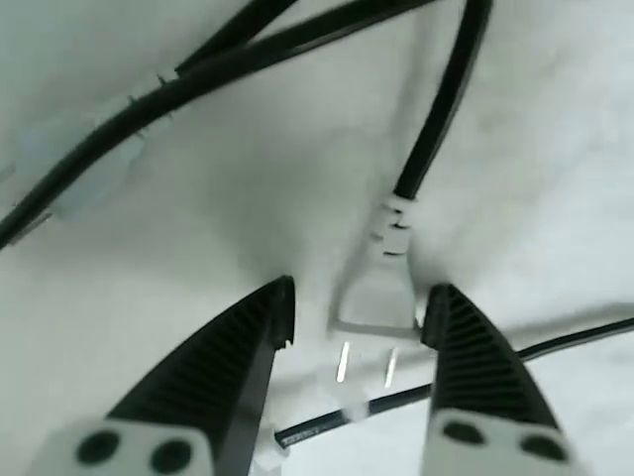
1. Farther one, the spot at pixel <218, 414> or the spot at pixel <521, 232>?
the spot at pixel <521, 232>
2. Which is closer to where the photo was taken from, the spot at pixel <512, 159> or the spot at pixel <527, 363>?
the spot at pixel <512, 159>
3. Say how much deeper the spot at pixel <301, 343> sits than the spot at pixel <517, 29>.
39 mm
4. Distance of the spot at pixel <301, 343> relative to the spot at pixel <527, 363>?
74 mm
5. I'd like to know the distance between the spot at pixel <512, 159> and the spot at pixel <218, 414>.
95 mm
